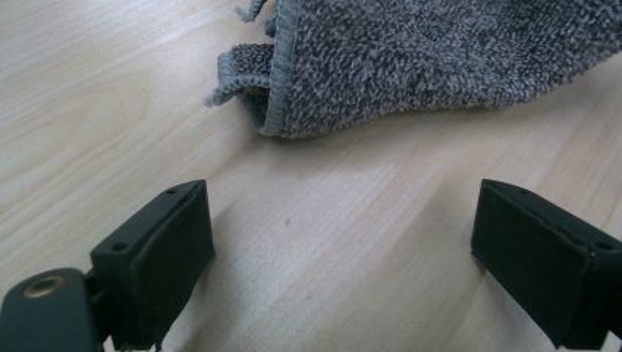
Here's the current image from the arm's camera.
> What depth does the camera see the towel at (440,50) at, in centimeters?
10.3
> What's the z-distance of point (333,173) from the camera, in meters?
0.114
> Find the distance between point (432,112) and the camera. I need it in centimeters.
12.7
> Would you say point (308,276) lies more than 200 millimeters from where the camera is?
nope
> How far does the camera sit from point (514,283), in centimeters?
7.5
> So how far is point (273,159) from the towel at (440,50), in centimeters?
6.7
